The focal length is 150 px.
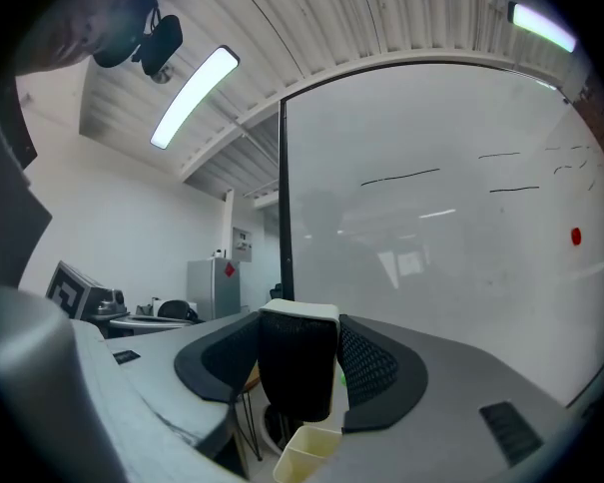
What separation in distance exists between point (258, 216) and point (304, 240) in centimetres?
361.7

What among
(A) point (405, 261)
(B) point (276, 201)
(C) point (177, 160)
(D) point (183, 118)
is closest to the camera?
(A) point (405, 261)

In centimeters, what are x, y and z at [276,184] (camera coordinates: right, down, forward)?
(-56.0, -123.9, 310.5)

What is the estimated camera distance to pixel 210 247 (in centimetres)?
260.4

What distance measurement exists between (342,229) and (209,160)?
2878 mm

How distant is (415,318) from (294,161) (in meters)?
0.343

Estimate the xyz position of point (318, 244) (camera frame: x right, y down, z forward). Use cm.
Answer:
(2.6, 0.6, 23.4)

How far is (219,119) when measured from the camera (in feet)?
4.887

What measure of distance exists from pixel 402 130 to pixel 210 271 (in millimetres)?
2313

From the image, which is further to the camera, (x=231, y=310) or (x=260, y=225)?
(x=260, y=225)

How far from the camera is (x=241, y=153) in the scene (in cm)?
216.9

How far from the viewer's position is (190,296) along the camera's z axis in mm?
1954

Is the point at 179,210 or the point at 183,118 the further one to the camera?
the point at 179,210

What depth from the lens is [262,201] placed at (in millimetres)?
3500

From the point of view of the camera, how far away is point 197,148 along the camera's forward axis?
5.999ft

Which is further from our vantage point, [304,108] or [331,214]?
[304,108]

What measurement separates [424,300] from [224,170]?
314.1cm

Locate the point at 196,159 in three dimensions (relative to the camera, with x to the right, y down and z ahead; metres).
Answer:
(-1.625, -1.261, 1.858)

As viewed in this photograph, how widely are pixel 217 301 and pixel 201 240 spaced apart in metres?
1.255

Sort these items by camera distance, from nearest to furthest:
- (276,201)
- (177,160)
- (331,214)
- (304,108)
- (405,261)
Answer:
(405,261) → (331,214) → (304,108) → (177,160) → (276,201)

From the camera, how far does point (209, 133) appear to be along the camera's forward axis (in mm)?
1647

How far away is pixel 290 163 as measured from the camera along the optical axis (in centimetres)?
29.6

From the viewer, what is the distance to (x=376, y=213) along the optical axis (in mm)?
207
